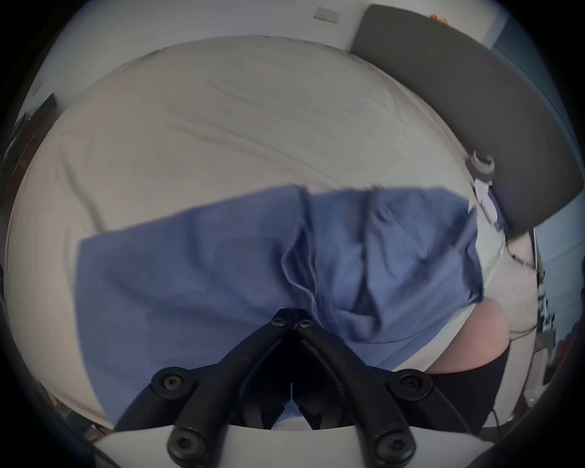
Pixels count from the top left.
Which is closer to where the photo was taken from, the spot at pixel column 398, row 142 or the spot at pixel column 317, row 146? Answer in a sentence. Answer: The spot at pixel column 317, row 146 sits closer.
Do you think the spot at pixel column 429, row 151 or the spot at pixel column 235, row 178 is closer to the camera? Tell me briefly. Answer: The spot at pixel column 235, row 178, it seems.
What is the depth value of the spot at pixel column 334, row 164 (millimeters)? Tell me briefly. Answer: Depth: 176 millimetres.
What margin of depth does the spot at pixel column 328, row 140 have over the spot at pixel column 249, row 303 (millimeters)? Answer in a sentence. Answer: The spot at pixel column 328, row 140 is farther by 71 millimetres.
